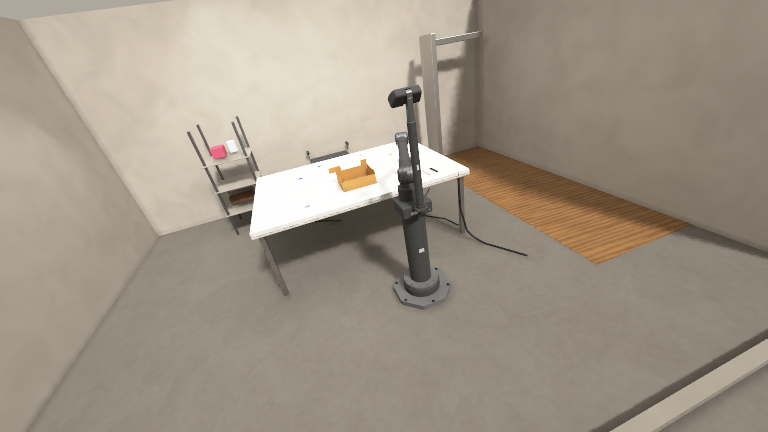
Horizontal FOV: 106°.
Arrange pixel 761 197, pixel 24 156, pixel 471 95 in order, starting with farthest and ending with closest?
pixel 471 95, pixel 24 156, pixel 761 197

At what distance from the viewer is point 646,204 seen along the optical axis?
2.90 m

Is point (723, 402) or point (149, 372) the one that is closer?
point (723, 402)

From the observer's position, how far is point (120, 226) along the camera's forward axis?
3.43 m

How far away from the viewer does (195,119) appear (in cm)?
371.2

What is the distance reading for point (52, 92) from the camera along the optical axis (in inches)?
119.62

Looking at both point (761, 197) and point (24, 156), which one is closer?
point (761, 197)

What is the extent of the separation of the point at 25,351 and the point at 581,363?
3.70 m

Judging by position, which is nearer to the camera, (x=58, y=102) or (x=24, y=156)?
(x=24, y=156)

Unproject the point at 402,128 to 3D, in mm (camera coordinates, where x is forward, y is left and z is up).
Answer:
(4670, -297, 1403)

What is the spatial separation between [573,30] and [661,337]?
3000 millimetres

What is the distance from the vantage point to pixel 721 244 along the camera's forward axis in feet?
7.67

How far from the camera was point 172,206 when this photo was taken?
405.3cm

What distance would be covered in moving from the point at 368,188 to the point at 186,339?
195.2 cm

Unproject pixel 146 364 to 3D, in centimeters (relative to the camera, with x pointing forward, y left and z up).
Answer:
(222.4, 181.4, -113.4)

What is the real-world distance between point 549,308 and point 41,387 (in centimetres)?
366.9

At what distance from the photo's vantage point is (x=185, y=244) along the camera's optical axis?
380.9cm

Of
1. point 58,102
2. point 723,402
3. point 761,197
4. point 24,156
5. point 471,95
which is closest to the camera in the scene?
point 723,402

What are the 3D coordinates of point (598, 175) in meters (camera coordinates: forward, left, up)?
(3.282, -2.417, 0.456)

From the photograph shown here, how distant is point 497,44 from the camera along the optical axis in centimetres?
411.7

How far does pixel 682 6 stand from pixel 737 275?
2049 millimetres

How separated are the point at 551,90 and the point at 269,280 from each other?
3.88 meters

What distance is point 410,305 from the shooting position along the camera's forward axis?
2286 millimetres
